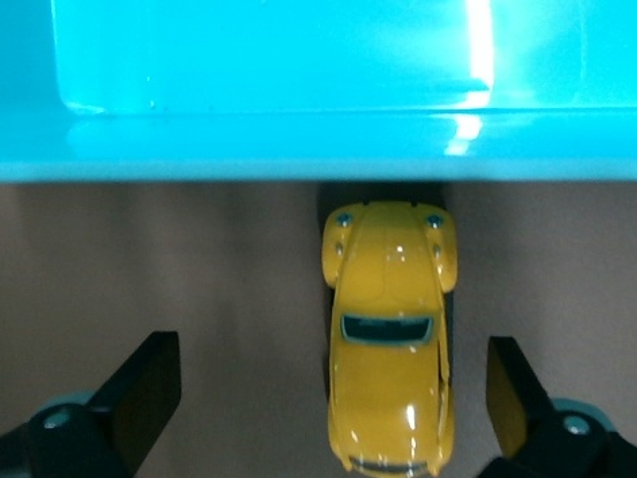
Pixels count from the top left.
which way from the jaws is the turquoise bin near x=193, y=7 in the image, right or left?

Left

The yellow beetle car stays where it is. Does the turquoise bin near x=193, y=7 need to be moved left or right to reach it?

Right

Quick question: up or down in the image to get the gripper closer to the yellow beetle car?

Up

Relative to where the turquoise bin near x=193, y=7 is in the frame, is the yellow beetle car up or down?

Down

